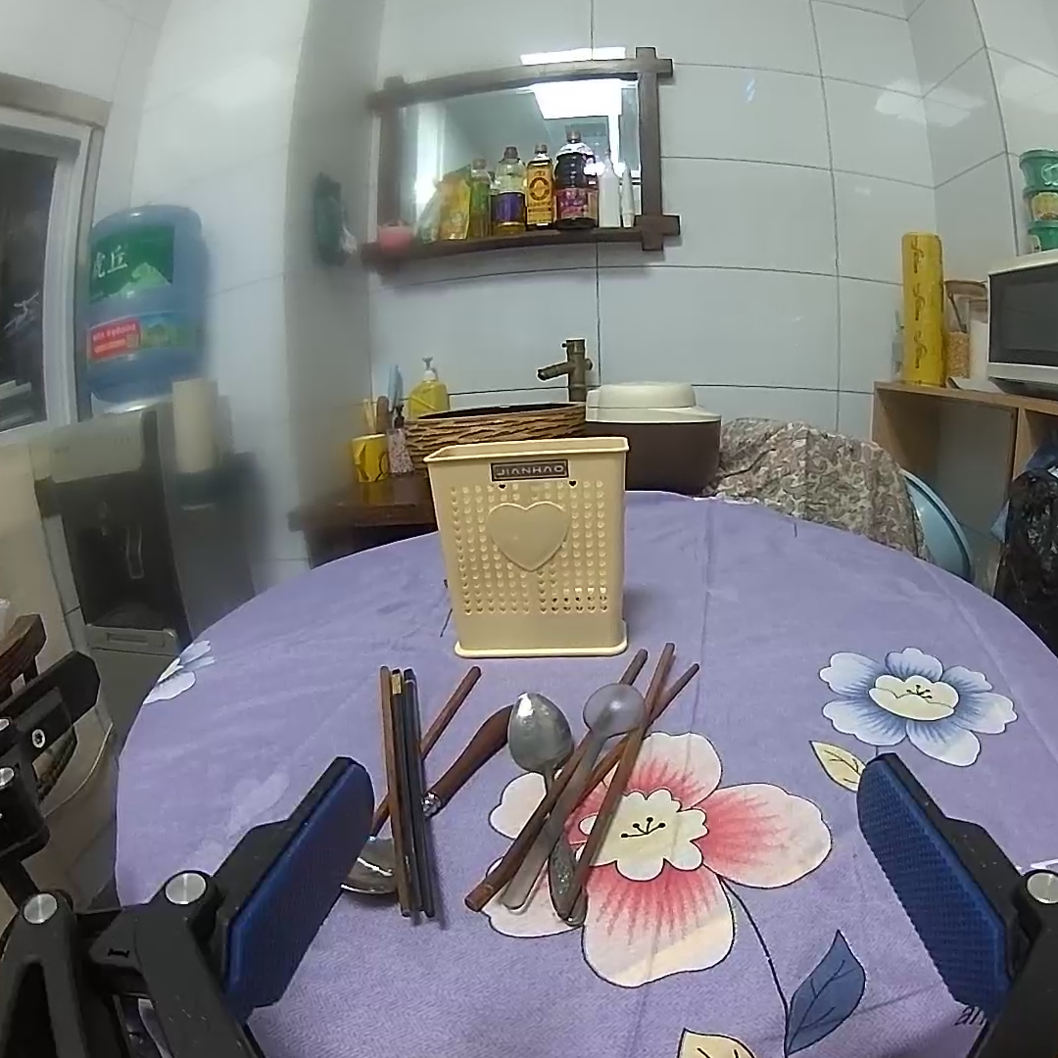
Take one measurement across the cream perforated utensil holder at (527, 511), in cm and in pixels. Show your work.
Physical size ≈ 13.1 cm
Edge pixels: (442, 549), (623, 546)
Size in pixels = √((623 − 442)² + (549 − 546)²) = 181 px
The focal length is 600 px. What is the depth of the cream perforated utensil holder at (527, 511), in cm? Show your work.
Distance = focal length × physical size / size in pixels = 600 × 13.1 / 181 = 43.4 cm
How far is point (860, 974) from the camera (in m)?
0.184
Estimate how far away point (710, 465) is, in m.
1.026
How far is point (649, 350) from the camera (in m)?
1.375
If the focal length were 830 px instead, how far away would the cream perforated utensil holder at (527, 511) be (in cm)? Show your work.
Distance = focal length × physical size / size in pixels = 830 × 13.1 / 181 = 60.1 cm
